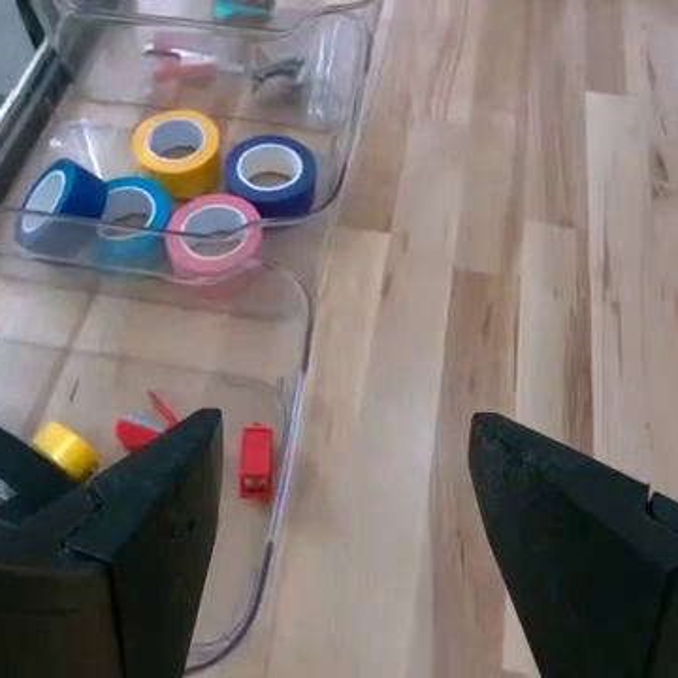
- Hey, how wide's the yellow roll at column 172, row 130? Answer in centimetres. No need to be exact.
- 6 centimetres.
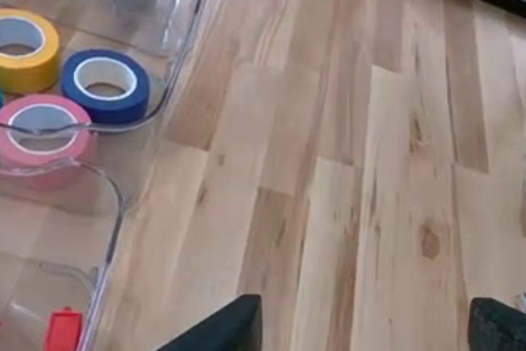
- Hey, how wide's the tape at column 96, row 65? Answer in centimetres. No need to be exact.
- 6 centimetres.
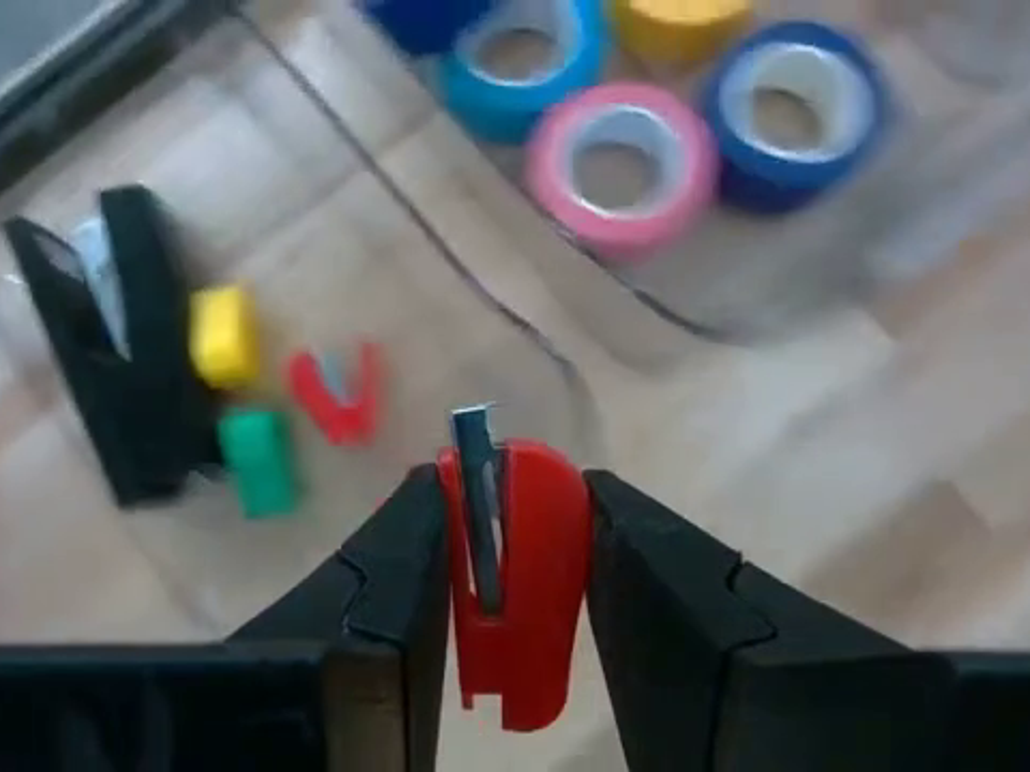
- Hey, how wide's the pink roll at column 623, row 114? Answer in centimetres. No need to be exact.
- 6 centimetres.
